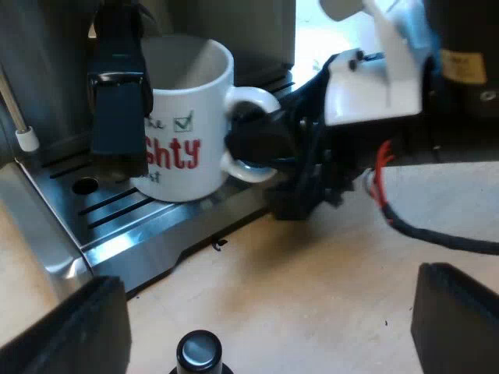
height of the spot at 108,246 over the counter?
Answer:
54 mm
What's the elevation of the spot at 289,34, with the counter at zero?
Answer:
90 mm
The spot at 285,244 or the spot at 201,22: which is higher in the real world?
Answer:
the spot at 201,22
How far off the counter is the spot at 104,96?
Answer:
193 mm
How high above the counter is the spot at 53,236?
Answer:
53 mm
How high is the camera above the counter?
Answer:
306 mm
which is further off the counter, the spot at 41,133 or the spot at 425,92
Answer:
the spot at 425,92
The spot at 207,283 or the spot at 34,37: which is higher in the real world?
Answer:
the spot at 34,37
